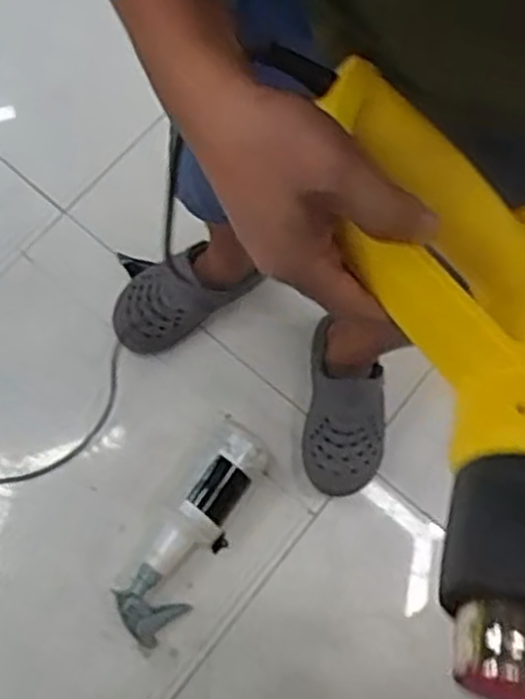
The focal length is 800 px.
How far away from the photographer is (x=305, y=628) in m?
1.177

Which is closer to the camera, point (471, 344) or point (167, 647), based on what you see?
point (471, 344)

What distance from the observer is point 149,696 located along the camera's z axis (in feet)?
3.640

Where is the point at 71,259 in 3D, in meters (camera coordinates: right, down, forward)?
(-0.313, -0.147, 1.274)

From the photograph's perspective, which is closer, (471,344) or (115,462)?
(471,344)

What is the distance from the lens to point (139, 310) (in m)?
1.169

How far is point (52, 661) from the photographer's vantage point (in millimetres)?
1111

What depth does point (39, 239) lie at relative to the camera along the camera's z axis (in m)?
1.263

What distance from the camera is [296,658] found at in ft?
3.813

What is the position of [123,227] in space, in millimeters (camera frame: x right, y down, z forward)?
(-240, -211, 1353)

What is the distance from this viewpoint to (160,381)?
3.897 feet

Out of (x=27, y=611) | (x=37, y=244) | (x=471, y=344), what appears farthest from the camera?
(x=37, y=244)

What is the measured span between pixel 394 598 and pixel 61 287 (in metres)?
0.688

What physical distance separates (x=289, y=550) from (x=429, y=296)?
2.876 ft

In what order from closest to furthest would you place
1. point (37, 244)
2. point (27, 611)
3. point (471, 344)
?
1. point (471, 344)
2. point (27, 611)
3. point (37, 244)

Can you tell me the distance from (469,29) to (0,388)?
3.191 feet

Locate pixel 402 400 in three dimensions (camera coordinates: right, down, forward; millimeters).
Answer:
(206, 74, 1240)

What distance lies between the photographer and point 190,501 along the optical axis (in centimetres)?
109.9

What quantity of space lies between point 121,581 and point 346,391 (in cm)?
42.0

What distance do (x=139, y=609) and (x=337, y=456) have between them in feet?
1.126

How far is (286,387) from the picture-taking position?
1.235 m

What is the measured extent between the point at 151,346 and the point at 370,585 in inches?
18.48
